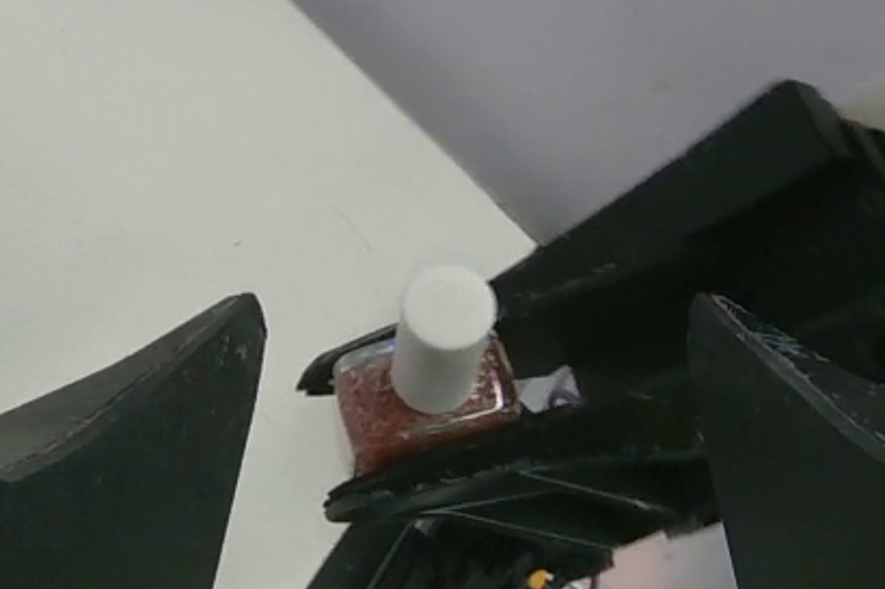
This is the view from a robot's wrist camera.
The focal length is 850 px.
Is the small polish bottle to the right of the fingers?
No
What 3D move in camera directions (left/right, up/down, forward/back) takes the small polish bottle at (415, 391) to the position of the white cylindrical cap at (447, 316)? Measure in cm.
Right 0.7 centimeters, up 1.6 centimeters, back 1.6 centimeters
